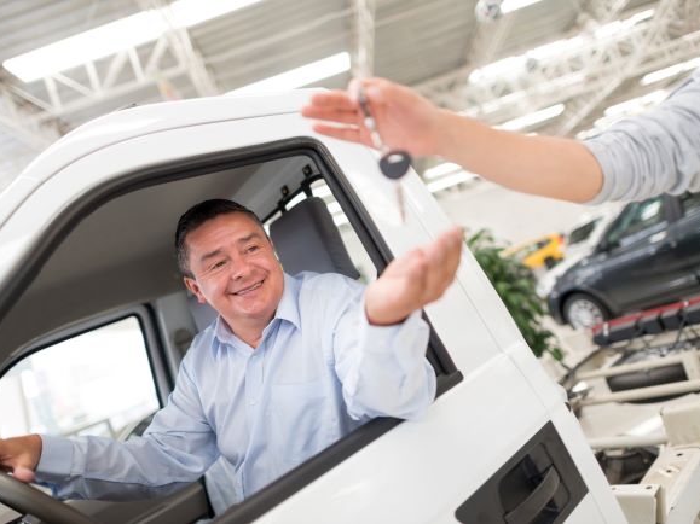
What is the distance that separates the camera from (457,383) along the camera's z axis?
1.11m

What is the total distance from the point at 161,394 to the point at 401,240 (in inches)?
68.4

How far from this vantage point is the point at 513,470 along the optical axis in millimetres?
1039

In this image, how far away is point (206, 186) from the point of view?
1772 millimetres

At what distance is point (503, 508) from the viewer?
100cm

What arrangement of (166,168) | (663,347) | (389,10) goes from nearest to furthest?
(166,168), (663,347), (389,10)

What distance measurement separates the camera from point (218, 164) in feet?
3.49

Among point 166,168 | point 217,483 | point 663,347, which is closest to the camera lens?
point 166,168

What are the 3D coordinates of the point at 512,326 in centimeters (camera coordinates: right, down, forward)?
(39, 16, 129)

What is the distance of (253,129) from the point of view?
1.12m

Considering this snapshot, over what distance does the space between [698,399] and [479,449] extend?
4.18ft

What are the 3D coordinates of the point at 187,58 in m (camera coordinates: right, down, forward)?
(-1.95, -2.45, 6.41)

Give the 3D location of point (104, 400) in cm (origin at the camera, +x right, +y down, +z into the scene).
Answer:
(-138, 78, 298)

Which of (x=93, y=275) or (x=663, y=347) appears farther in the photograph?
(x=663, y=347)

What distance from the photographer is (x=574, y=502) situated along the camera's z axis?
113 centimetres

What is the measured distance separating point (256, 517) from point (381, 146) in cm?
63

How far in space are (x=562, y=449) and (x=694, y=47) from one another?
14.3 metres

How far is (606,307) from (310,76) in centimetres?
544

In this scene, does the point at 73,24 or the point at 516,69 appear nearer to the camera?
the point at 73,24

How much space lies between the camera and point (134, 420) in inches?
97.3

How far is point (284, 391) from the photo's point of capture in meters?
1.30

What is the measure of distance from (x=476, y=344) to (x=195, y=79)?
6.57 m

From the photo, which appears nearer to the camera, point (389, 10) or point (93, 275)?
point (93, 275)
